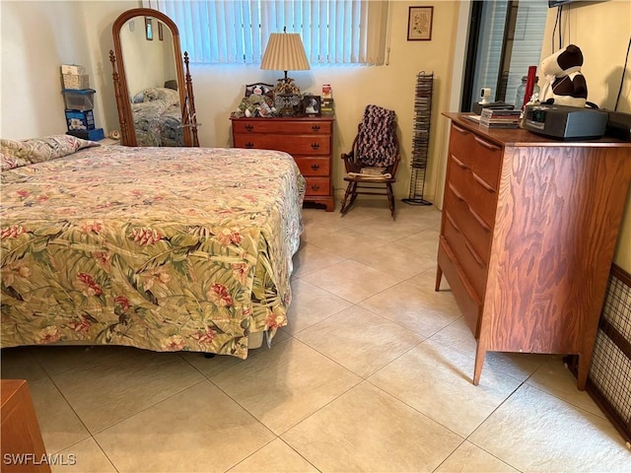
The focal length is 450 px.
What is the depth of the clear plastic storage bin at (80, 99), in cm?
352.3
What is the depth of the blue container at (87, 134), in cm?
350.3
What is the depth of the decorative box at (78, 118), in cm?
354.5
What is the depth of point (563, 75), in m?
1.820
